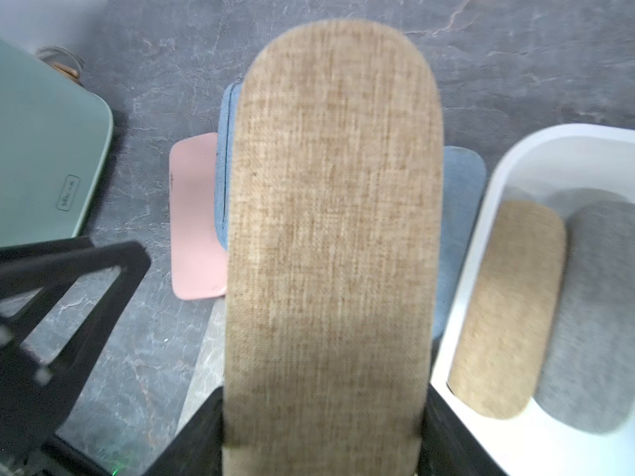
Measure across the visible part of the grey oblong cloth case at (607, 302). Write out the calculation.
True size ≈ 15.6 cm
Edges: (582, 430), (627, 203)
Size in pixels = √((627 - 582)² + (430 - 203)²) = 231 px
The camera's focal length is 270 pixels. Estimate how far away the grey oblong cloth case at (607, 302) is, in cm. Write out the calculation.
Distance from the camera = focal length × true size / size in pixels = 270 × 15.6 / 231 = 18.2 cm
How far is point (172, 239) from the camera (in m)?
0.29
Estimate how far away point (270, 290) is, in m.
0.07
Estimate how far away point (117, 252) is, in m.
0.14
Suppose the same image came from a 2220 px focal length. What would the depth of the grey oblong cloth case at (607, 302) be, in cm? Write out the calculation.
Distance from the camera = focal length × true size / size in pixels = 2220 × 15.6 / 231 = 149.9 cm
